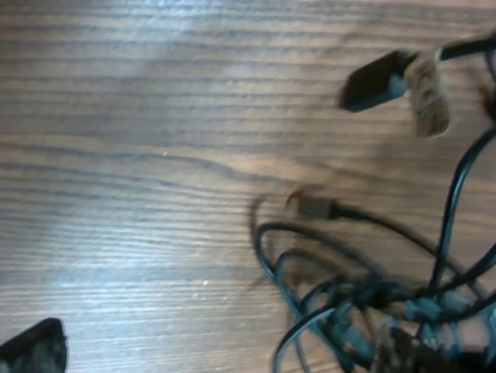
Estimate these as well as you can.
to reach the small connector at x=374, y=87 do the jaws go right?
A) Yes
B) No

A

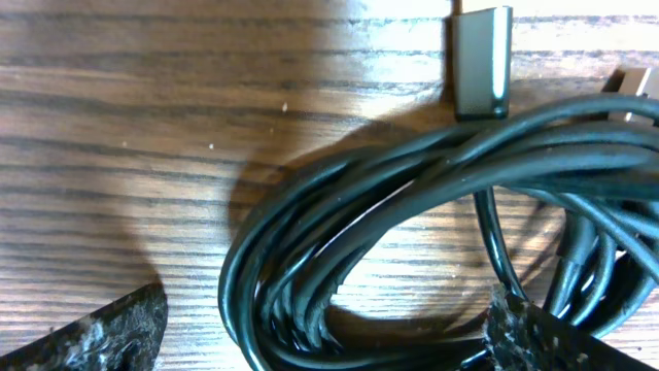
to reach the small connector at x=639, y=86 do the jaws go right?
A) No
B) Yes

B

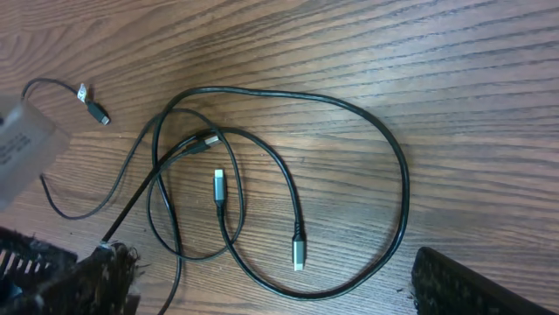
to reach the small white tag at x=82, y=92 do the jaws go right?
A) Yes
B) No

B

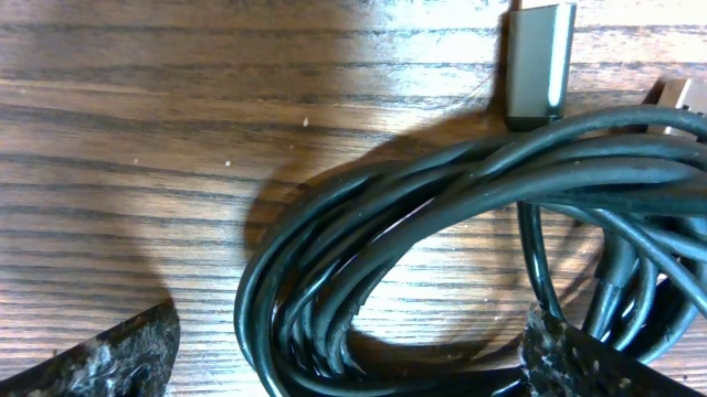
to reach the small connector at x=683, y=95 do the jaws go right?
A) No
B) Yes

B

